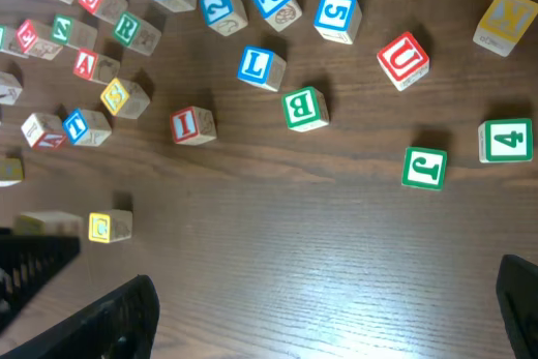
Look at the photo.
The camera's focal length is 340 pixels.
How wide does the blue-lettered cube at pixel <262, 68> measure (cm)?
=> 4
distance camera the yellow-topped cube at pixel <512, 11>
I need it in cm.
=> 24
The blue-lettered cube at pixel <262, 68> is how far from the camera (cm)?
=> 30
